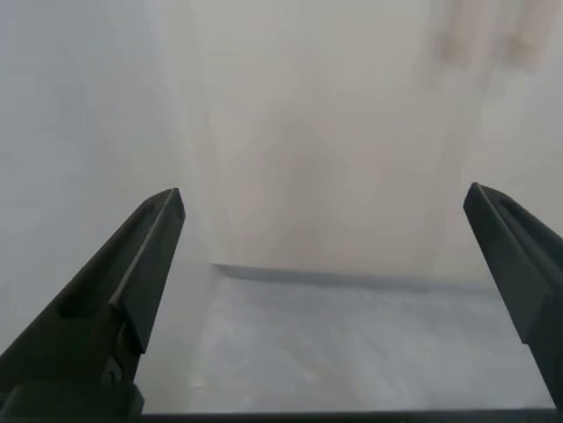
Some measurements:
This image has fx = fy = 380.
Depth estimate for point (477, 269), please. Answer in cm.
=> Somewhere near 73.3cm.
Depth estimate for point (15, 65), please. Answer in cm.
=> Somewhere near 32.6cm.
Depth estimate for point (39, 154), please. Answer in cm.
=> Somewhere near 34.8cm.
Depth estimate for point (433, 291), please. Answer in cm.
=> Somewhere near 85.6cm.
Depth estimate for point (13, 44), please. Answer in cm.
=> Somewhere near 32.7cm.
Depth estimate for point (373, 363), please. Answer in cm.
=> Somewhere near 74.7cm.
